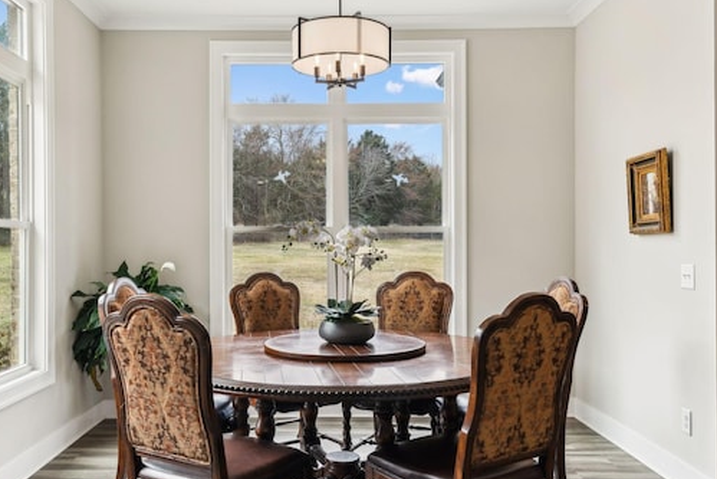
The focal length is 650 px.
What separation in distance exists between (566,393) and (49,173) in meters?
2.97

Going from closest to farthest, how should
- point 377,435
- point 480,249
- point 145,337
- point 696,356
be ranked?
point 145,337 < point 377,435 < point 696,356 < point 480,249

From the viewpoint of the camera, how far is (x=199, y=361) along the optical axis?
1.94 m

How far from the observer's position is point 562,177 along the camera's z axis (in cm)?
473

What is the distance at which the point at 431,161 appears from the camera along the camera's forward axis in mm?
4801

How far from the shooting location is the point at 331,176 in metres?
4.72

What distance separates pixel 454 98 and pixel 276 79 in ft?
4.27

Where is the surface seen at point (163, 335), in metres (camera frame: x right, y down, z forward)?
(-0.61, 0.30, 1.97)

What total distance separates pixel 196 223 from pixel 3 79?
162 centimetres

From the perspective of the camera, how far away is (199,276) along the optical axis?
458cm

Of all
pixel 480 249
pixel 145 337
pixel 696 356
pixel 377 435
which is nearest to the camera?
pixel 145 337

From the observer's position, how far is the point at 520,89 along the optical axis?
473cm

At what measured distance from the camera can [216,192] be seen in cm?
459

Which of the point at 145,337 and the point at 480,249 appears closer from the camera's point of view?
the point at 145,337

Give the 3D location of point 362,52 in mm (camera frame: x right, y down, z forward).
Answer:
(16, -797, 2779)

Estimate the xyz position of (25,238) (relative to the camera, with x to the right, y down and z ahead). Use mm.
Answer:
(-1864, -8, 3521)

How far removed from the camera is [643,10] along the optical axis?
147 inches

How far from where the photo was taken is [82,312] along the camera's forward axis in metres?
3.99

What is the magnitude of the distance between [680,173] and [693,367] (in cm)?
96

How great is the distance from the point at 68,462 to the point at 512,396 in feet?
8.75

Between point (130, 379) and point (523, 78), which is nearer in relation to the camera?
point (130, 379)

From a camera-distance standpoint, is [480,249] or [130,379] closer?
[130,379]

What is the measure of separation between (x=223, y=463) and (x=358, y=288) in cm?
282
